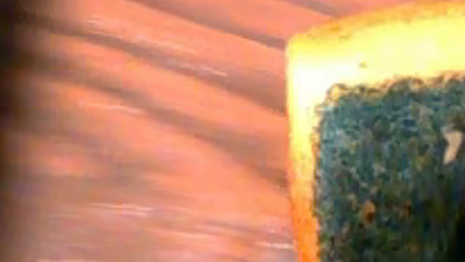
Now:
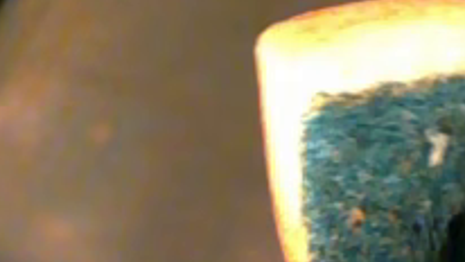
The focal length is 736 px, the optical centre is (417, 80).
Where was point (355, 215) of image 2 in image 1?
moved
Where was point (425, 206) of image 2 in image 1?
moved
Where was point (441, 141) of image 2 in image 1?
moved
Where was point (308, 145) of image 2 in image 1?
moved
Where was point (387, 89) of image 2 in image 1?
moved
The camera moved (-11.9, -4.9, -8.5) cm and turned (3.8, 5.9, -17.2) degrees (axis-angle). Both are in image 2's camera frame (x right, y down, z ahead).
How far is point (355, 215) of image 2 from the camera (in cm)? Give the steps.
Same point in image 1: it moved, so can't triangulate
Estimated depth ≈ 7.0 cm
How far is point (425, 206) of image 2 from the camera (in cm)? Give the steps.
Same point in image 1: it moved, so can't triangulate
Estimated depth ≈ 7.2 cm
